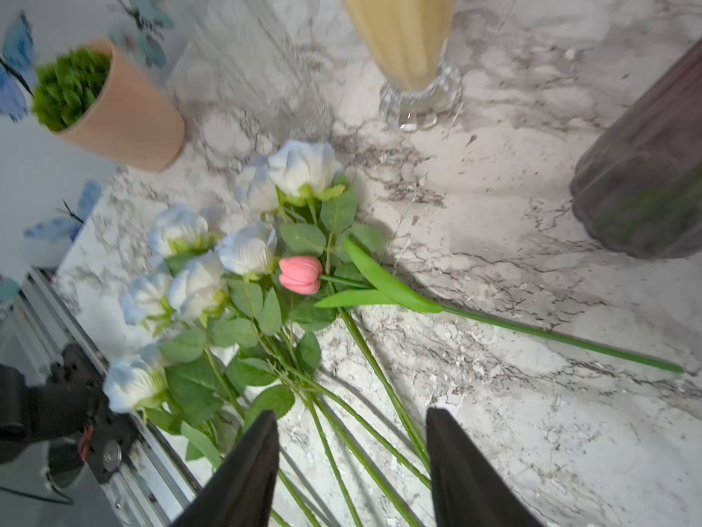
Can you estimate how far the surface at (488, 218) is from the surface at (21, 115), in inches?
Estimated: 27.2 inches.
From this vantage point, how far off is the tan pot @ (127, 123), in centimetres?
Approximately 36.6 centimetres.
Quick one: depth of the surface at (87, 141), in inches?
14.6 inches, roughly.
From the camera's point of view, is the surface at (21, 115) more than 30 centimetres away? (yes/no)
yes
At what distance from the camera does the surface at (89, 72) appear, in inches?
Around 14.6 inches.
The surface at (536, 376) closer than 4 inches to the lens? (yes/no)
no
